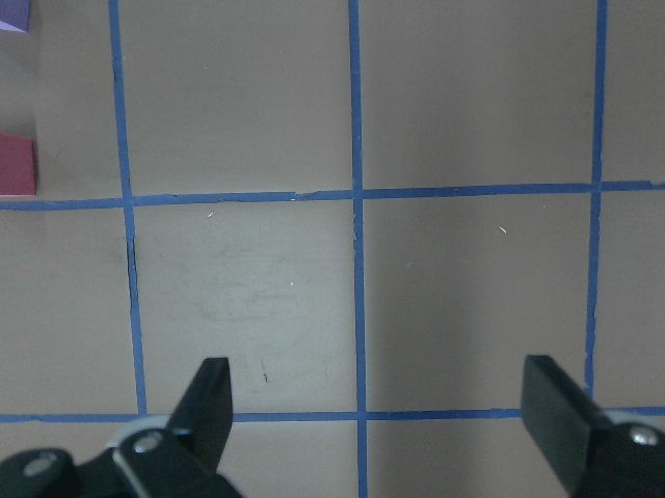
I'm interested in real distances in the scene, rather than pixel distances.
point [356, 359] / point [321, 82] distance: 289 millimeters
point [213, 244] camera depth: 509 millimeters
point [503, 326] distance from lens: 508 millimeters
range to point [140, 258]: 513 millimeters
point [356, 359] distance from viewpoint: 518 millimeters
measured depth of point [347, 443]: 529 millimeters
